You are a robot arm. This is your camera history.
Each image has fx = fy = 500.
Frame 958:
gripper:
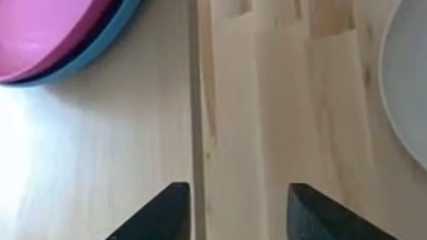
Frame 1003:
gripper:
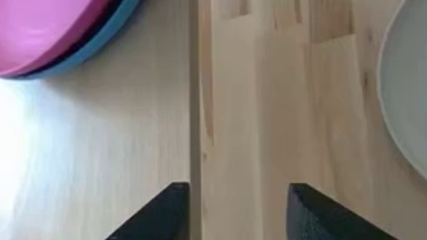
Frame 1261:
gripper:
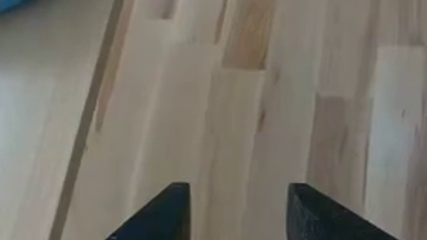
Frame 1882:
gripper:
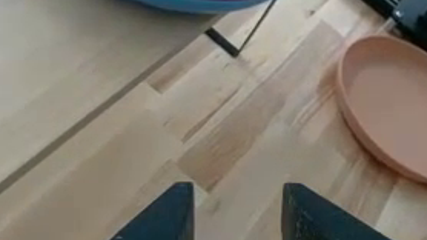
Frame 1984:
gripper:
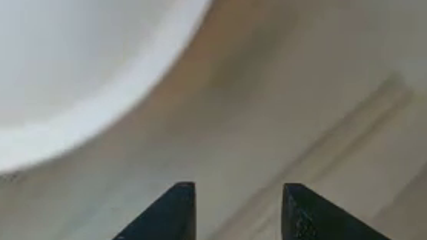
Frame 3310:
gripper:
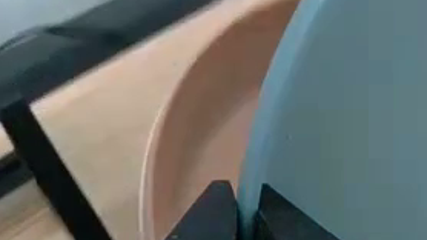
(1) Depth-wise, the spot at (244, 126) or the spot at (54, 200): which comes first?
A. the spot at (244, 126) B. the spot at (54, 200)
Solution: B
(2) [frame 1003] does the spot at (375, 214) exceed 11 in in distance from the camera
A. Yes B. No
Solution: A
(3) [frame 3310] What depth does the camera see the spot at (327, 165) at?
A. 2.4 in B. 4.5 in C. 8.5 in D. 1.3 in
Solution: B
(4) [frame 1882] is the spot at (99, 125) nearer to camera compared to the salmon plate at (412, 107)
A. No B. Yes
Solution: B
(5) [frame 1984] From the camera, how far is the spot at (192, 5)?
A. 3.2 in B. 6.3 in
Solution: B
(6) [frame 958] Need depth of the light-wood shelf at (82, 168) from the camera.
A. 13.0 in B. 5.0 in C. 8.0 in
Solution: A
